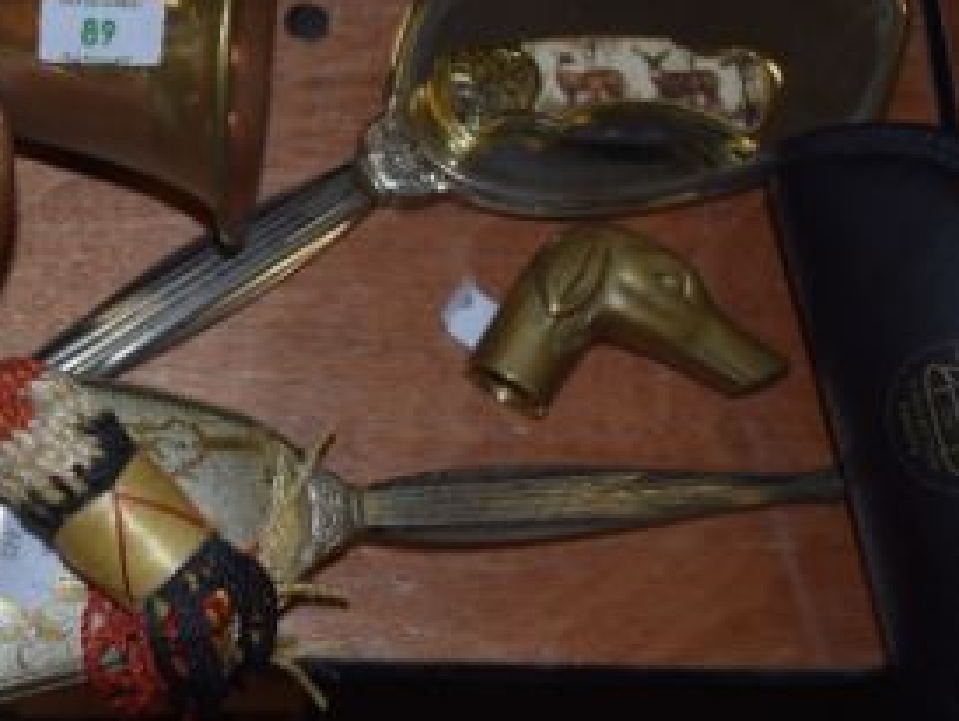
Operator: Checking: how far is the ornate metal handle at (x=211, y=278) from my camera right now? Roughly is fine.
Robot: roughly 0.71 metres
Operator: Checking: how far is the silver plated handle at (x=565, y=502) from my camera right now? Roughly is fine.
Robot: roughly 0.68 metres
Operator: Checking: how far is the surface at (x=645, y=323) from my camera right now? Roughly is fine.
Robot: roughly 0.70 metres
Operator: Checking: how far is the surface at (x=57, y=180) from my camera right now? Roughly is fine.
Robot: roughly 0.74 metres
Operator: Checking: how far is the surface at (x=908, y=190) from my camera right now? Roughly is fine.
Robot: roughly 0.66 metres
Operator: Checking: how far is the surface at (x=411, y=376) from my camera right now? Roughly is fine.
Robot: roughly 0.72 metres
